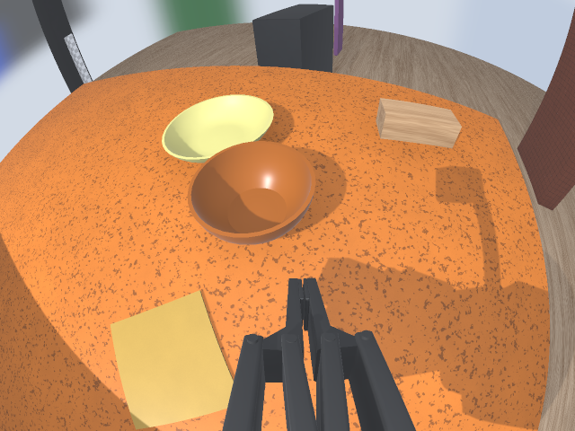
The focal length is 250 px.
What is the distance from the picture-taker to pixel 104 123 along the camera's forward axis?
35.6 centimetres

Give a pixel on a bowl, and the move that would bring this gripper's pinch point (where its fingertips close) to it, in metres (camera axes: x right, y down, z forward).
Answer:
(252, 192), offset (-0.040, -0.067, 0.078)

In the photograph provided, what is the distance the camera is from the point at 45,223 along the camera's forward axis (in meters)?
0.22

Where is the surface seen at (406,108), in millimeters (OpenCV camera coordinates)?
(136, -122, 246)

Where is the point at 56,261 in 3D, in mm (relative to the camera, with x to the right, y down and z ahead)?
(-255, 51, 189)

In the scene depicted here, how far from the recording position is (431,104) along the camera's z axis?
0.32 m

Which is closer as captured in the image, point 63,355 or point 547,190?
point 63,355

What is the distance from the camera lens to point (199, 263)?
0.611 ft

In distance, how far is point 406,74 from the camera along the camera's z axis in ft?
6.39

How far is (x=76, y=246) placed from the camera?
20.0 centimetres

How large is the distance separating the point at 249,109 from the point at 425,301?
0.28 m

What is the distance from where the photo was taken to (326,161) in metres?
0.24

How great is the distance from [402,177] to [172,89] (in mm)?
421

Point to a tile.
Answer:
(171,363)

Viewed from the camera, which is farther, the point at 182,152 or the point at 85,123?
the point at 85,123

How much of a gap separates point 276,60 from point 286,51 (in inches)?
2.82

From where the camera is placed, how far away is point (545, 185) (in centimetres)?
93.0

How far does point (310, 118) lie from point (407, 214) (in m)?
0.17

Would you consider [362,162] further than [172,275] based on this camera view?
Yes

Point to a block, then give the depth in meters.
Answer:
(417, 123), 0.239 meters
